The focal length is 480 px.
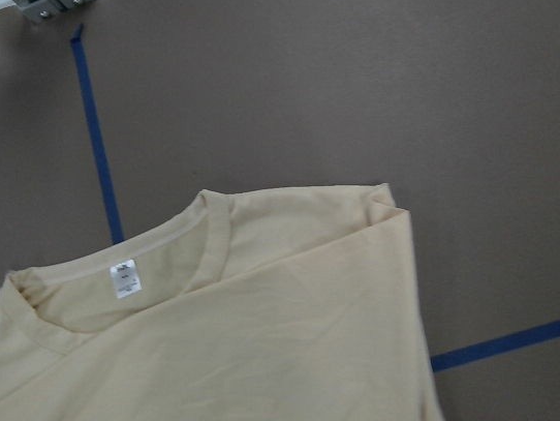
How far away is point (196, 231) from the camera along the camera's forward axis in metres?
0.369

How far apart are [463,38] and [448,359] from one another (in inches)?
9.23

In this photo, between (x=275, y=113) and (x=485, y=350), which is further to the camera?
(x=275, y=113)

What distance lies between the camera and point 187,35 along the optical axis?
403mm

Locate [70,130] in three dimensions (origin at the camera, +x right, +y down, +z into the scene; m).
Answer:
(-0.179, -0.068, 0.403)

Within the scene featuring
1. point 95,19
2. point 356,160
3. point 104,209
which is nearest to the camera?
point 356,160

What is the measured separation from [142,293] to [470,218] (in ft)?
0.814

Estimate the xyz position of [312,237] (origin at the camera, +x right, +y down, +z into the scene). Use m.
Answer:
(0.024, 0.020, 0.354)

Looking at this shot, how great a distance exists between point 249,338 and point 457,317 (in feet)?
0.475

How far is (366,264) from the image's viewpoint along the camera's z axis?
1.130 ft

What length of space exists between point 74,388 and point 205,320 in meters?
0.114

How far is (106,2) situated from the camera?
421 mm

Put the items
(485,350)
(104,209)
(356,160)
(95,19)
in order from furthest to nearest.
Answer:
(95,19), (104,209), (356,160), (485,350)

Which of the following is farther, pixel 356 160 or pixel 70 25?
pixel 70 25

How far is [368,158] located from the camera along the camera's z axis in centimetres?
35.9

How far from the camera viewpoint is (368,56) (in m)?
0.374

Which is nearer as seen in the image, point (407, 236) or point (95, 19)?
point (407, 236)

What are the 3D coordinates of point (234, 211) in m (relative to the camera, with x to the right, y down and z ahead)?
(-0.035, 0.001, 0.367)

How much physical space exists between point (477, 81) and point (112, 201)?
297mm

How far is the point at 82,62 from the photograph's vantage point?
41.3 cm

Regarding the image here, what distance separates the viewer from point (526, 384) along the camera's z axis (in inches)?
12.40

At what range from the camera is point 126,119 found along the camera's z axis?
1.301 feet

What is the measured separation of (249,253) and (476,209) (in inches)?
6.51
